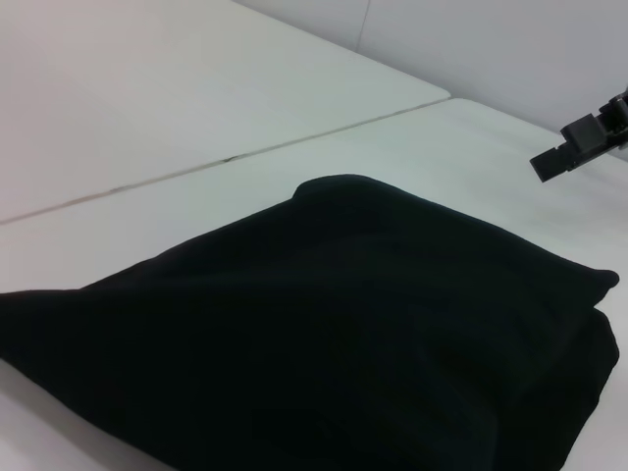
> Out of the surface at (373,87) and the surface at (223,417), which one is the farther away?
the surface at (373,87)
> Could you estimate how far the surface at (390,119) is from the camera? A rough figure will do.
68 cm
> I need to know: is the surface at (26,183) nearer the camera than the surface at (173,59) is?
yes
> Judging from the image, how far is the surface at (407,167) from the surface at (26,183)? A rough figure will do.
33 cm
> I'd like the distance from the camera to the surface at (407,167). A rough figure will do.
56 cm
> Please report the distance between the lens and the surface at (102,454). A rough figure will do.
23 cm
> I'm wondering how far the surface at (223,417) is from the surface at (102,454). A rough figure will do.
5 cm
